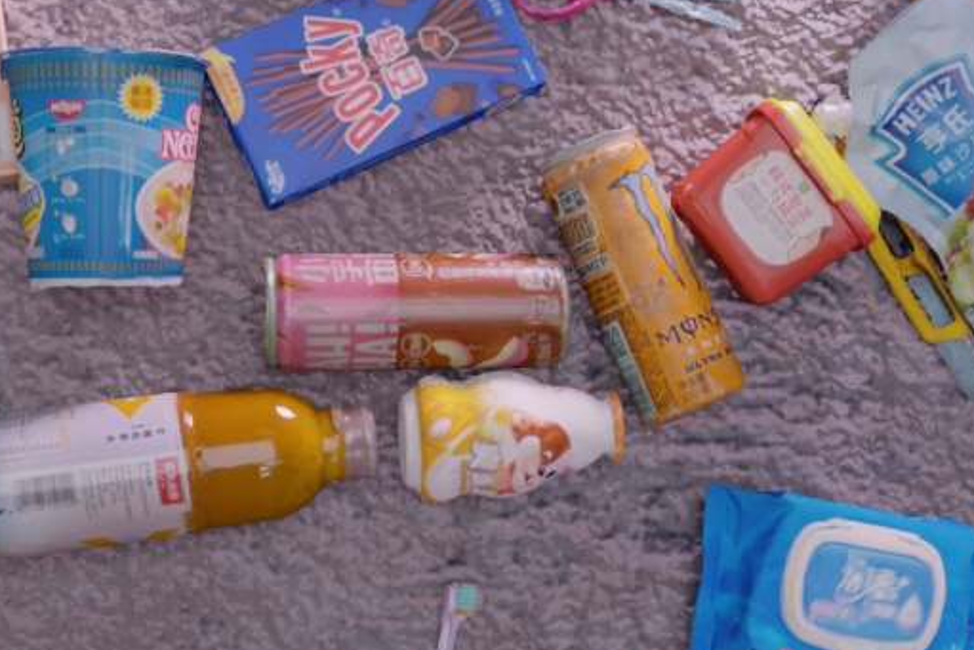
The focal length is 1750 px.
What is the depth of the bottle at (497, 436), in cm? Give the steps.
Endpoints: (400, 441), (624, 429)
Physical span: about 11.1 cm
Span in pixels = sqrt((624 - 400)^2 + (441 - 429)^2) = 224 px
Distance from the camera = focal length * physical span / span in pixels = 1750 * 11.1 / 224 = 86.7 cm
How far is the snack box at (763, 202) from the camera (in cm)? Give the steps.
Endpoints: (753, 107), (862, 248)
Physical span: about 9.2 cm
Span in pixels = sqrt((862 - 753)^2 + (248 - 107)^2) = 178 px
Distance from the camera = focal length * physical span / span in pixels = 1750 * 9.2 / 178 = 90.4 cm
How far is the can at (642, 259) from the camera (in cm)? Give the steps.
Endpoints: (580, 142), (697, 409)
Physical span: about 14.8 cm
Span in pixels = sqrt((697 - 580)^2 + (409 - 142)^2) = 292 px
Distance from the camera = focal length * physical span / span in pixels = 1750 * 14.8 / 292 = 88.7 cm
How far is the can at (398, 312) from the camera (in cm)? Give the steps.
Endpoints: (266, 312), (569, 312)
Physical span: about 15.0 cm
Span in pixels = 569 - 266 = 303 px
Distance from the camera = focal length * physical span / span in pixels = 1750 * 15.0 / 303 = 86.6 cm
